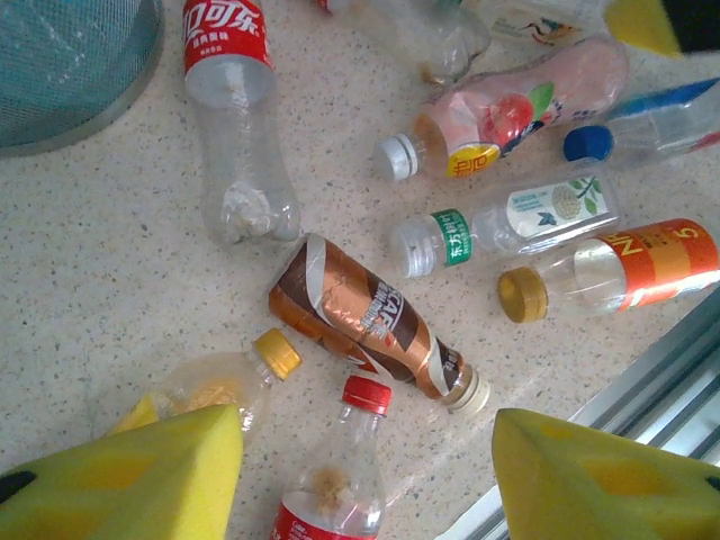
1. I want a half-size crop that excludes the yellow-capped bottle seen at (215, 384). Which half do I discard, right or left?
left
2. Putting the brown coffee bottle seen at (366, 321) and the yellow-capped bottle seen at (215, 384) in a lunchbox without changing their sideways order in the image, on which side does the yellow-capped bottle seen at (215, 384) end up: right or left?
left
